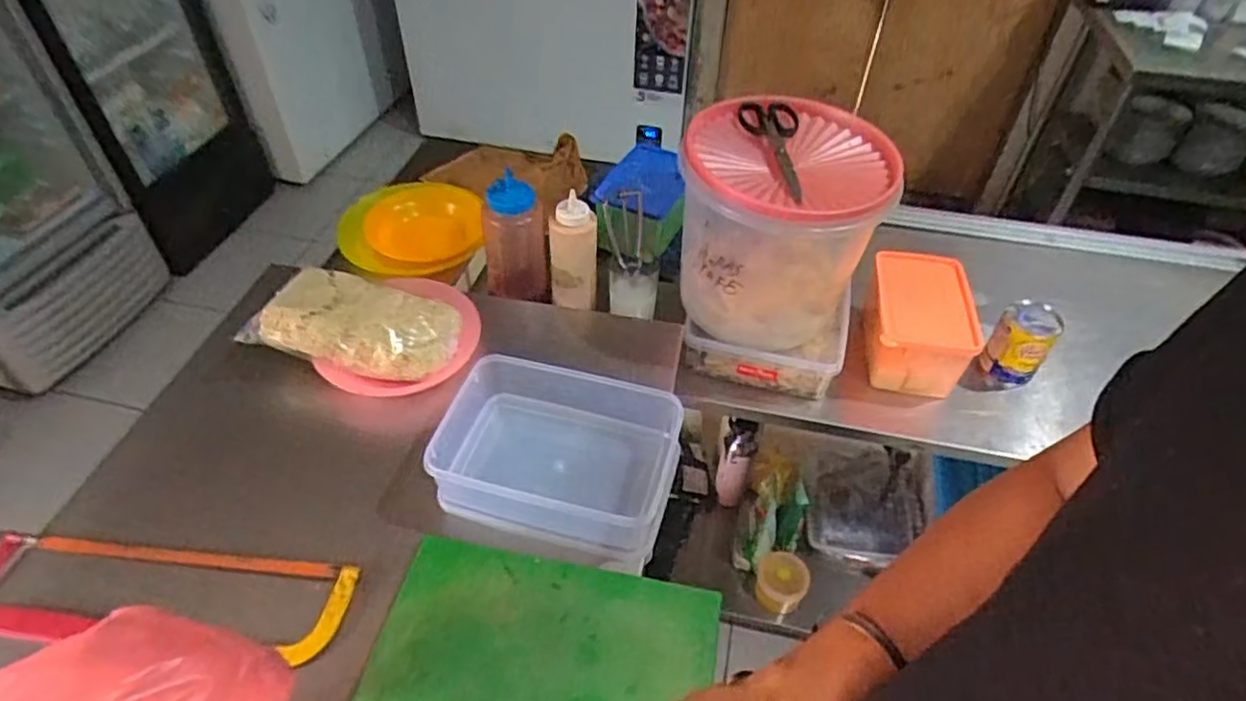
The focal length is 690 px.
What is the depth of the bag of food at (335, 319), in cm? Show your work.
Edge pixels: (270, 299), (457, 353)
Actual size ~ 23.8 cm
Size in the image = sqrt((457 - 270)**2 + (353 - 299)**2) = 195 px
Distance = focal length * actual size / size in the image = 690 * 23.8 / 195 = 84.2 cm
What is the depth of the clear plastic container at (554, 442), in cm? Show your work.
Edge pixels: (439, 424), (674, 477)
Actual size ~ 26.0 cm
Size in the image = sqrt((674 - 439)**2 + (477 - 424)**2) = 241 px
Distance = focal length * actual size / size in the image = 690 * 26.0 / 241 = 74.4 cm
